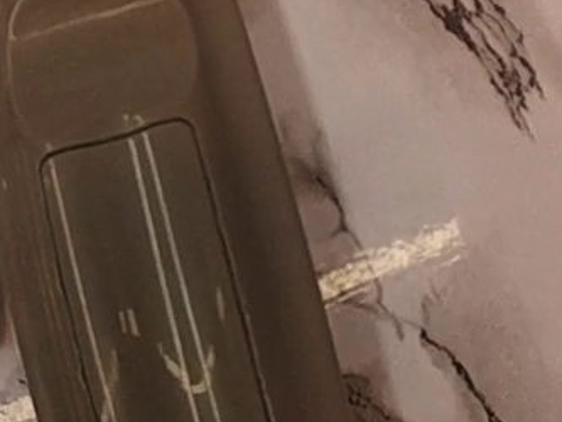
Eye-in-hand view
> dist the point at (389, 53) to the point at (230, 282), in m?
about 0.059 m
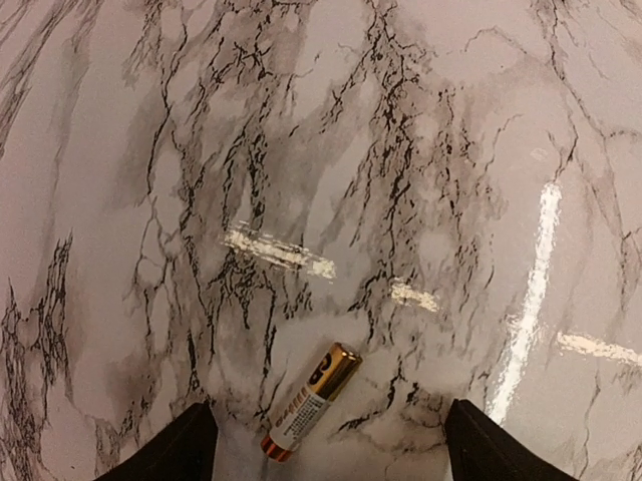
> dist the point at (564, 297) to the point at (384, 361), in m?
about 0.066 m
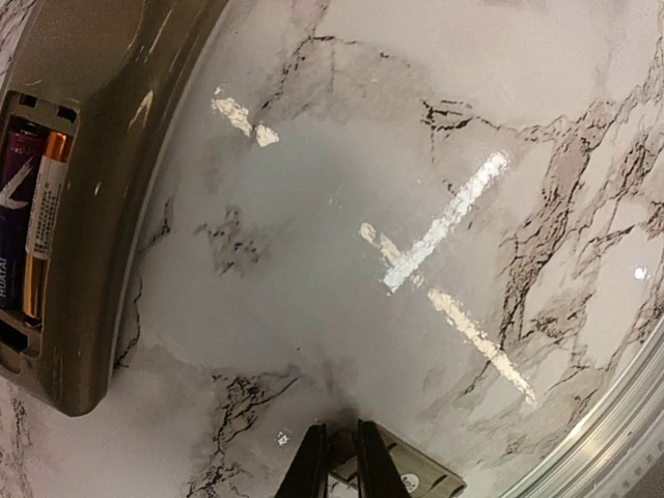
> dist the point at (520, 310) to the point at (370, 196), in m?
about 0.056 m
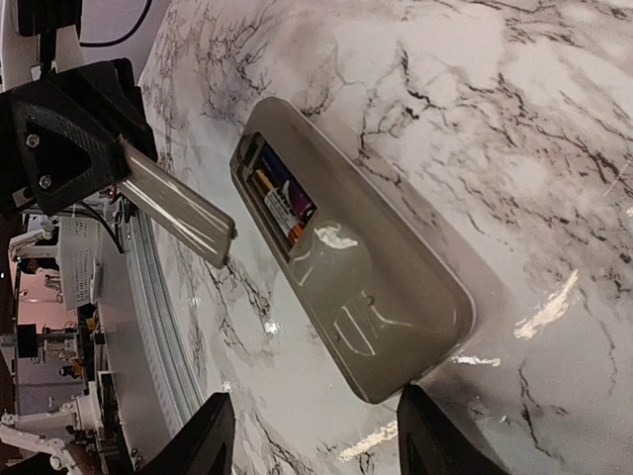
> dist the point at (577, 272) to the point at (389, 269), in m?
about 0.052 m
